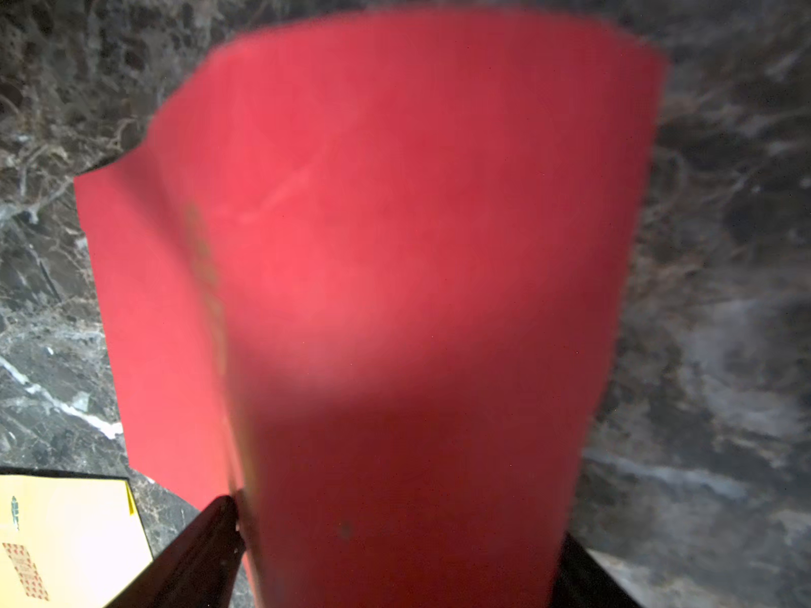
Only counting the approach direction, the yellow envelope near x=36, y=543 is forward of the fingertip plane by 5 centimeters.
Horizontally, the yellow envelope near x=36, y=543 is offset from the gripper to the left.
